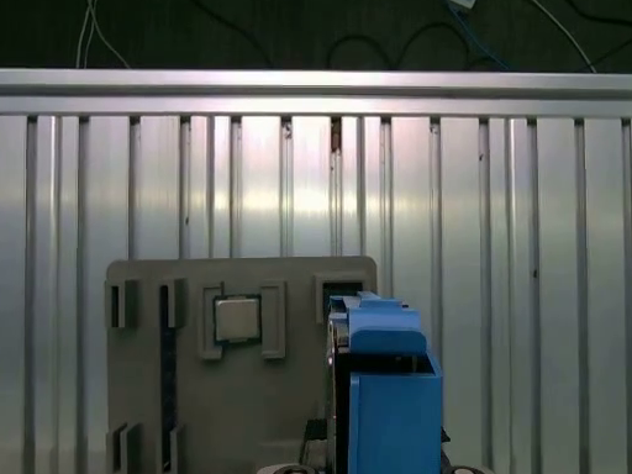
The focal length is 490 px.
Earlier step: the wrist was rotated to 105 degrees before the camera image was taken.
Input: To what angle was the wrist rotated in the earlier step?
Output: 105 degrees
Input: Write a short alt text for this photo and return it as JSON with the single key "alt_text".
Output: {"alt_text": "A grey plate with raised brackets and a small square piece on a ribbed metal surface, with a blue part in front."}
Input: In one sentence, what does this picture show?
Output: It shows a flat grey plate with raised brackets lying on a ribbed silver metal surface, with a blue boxy part in the foreground and loose cables in the dark area beyond.
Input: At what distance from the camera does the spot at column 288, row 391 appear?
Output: Approximately 37 centimetres
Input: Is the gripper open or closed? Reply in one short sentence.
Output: It can't be told from this view whether the gripper is open or closed.
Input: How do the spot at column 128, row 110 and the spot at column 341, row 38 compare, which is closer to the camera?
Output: The spot at column 128, row 110
